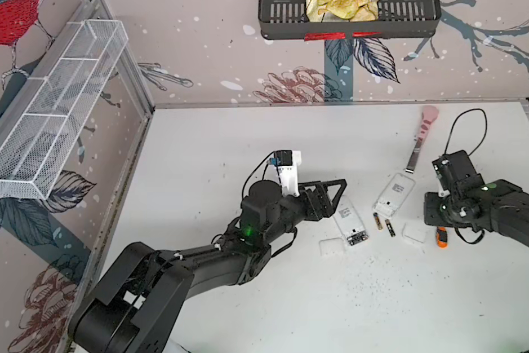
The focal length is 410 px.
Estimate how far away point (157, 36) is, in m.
1.099
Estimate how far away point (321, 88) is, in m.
1.243
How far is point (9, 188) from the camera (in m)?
0.686
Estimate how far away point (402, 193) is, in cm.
101.6
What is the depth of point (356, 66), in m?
1.186
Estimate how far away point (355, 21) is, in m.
0.895
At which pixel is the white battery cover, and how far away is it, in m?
(333, 246), 0.939 m
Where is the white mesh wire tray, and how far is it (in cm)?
(31, 155), 72.1 cm
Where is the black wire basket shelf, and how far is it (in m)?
(411, 7), 0.965 m
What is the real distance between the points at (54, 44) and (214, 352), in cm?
71.0
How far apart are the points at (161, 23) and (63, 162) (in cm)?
50.2
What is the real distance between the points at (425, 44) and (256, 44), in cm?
46.7
